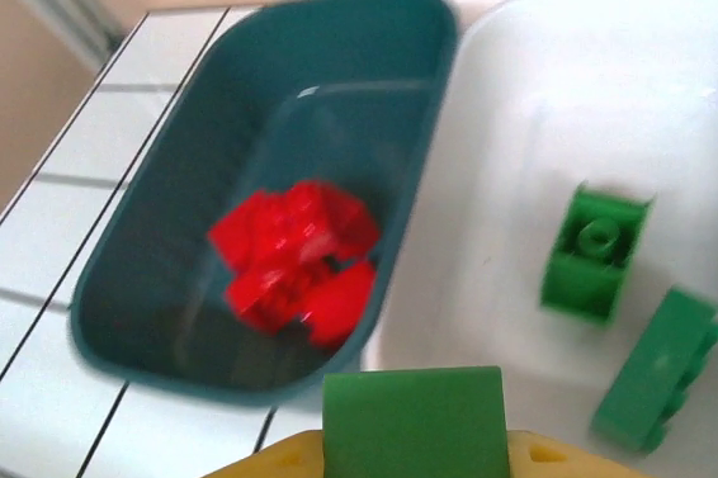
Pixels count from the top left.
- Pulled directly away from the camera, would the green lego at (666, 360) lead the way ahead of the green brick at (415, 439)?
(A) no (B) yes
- B
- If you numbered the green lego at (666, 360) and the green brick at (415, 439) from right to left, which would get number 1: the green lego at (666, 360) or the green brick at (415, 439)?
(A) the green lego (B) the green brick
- A
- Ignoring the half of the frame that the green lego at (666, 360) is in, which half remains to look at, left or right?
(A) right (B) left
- B
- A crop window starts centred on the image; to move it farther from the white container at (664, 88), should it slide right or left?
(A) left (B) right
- A
